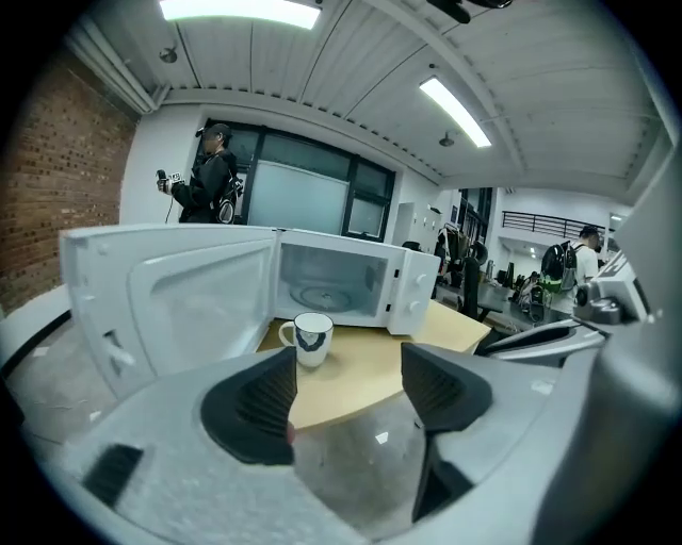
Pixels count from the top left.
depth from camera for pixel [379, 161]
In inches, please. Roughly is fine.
102

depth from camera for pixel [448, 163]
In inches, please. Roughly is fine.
94

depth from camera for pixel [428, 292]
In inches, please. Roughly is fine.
16

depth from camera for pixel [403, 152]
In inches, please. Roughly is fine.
98

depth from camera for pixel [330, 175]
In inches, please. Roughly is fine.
98

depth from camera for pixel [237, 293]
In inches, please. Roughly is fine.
9

